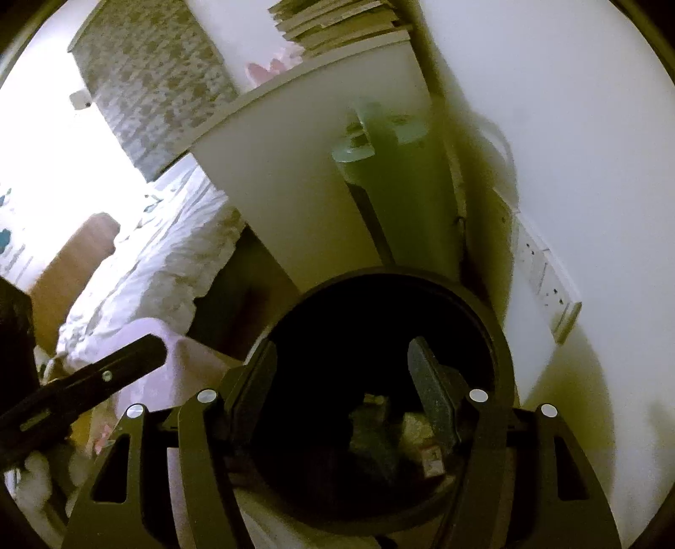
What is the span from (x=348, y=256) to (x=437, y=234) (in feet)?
1.155

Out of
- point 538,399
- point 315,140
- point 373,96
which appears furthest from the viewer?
point 315,140

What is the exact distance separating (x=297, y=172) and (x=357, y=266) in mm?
358

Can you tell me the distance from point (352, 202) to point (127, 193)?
2686 mm

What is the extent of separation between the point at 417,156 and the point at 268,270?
0.983 metres

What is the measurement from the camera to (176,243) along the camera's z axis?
838 millimetres

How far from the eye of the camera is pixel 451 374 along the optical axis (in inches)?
3.31

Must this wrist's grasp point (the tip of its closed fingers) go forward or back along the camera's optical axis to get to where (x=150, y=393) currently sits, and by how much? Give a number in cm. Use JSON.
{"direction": "forward", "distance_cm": 10.3}

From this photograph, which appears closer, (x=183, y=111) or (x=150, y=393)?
(x=150, y=393)

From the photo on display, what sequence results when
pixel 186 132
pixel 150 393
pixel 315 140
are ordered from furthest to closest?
pixel 186 132 > pixel 315 140 > pixel 150 393

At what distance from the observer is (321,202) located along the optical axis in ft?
2.180

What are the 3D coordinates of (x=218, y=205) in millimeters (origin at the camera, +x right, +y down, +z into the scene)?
(-512, -327, 1003)

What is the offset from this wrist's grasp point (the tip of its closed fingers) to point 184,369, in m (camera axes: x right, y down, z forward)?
(-0.180, 0.066, 0.125)

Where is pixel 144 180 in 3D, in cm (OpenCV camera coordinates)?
(-183.8, -96.7, 183.7)

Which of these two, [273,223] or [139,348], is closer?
[139,348]

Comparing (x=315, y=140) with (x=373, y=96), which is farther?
(x=315, y=140)

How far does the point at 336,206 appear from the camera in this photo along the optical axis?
0.672 metres

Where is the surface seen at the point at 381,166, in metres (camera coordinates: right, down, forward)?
(0.067, -0.181, 0.376)

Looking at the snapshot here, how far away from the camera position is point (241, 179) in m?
0.613

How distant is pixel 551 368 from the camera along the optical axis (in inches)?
11.33

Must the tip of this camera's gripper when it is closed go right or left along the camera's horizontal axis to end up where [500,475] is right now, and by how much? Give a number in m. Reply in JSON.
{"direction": "right", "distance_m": 0.037}

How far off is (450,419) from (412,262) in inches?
19.51

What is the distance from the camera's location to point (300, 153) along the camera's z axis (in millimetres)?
565

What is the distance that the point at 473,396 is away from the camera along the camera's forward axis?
0.229 ft

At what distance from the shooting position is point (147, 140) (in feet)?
5.069

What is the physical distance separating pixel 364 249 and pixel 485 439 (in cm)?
73.9

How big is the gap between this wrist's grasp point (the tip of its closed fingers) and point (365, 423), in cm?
35.6
